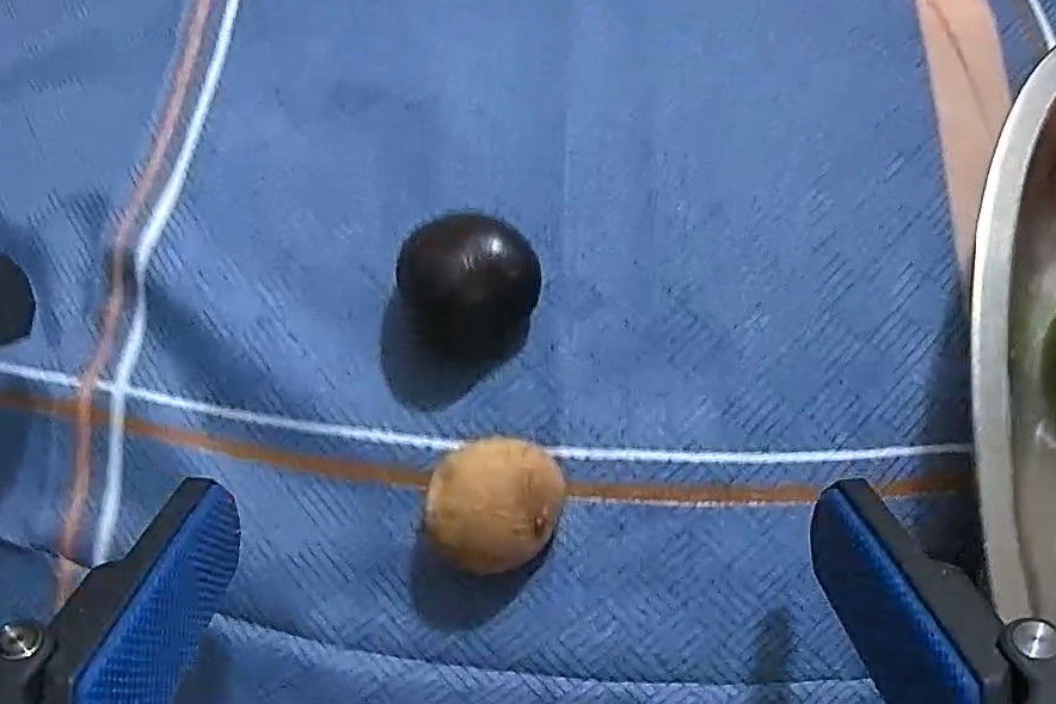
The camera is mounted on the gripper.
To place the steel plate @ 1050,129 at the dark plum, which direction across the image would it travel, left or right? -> left
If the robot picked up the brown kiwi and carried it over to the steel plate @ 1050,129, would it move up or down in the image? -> up
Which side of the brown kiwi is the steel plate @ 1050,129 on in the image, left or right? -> right
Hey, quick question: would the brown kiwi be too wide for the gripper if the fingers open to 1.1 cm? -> yep
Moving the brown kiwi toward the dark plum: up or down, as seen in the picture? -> up
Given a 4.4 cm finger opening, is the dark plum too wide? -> nope
